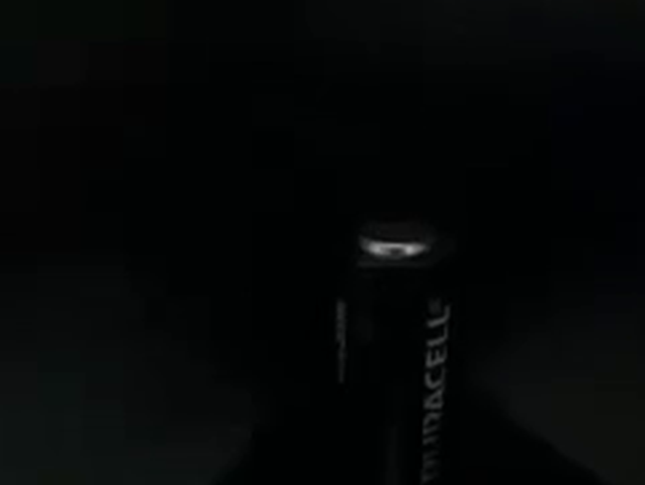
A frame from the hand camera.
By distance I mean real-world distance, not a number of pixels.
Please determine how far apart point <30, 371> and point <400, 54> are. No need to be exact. 5 centimeters
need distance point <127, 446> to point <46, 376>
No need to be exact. 1 centimeter
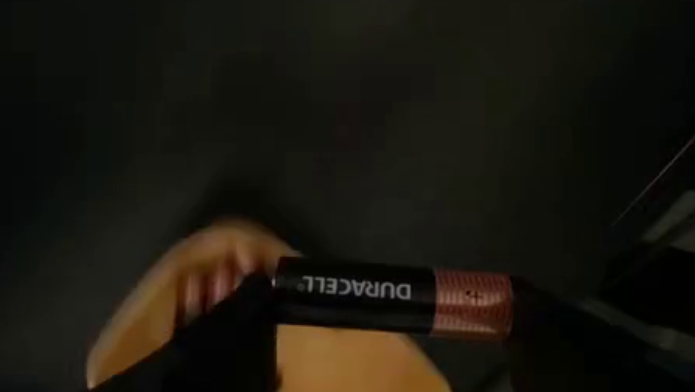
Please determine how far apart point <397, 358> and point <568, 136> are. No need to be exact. 15 centimeters
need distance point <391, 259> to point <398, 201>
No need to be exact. 3 centimeters
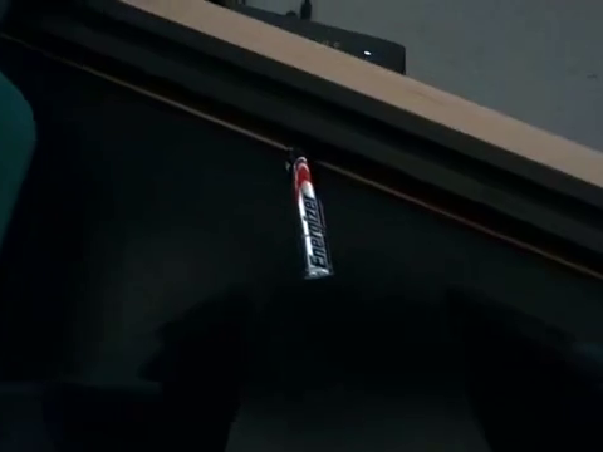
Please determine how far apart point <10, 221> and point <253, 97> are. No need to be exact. 9 centimeters
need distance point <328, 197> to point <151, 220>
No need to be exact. 6 centimeters
